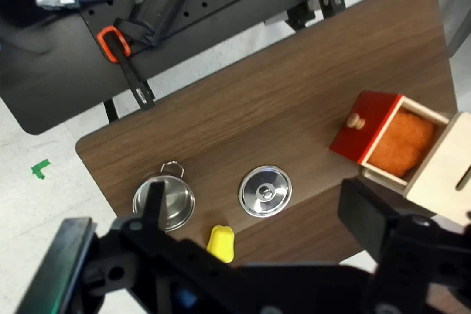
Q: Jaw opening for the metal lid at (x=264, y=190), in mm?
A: about 101 mm
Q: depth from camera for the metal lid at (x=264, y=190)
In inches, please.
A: about 23.3 in
